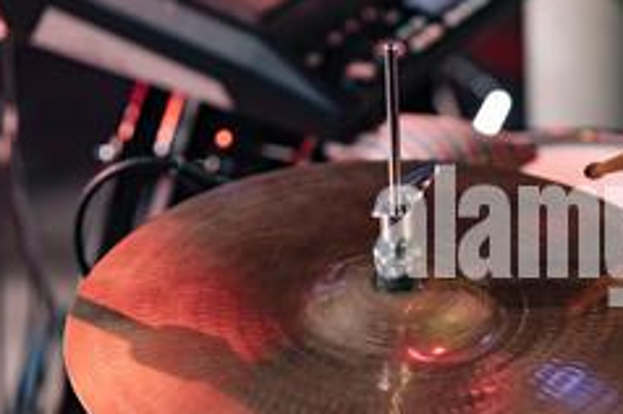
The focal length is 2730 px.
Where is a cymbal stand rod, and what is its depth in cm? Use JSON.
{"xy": [396, 197], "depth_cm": 133.5}
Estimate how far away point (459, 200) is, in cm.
144.6
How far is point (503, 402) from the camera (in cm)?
130.4
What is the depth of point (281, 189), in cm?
144.5
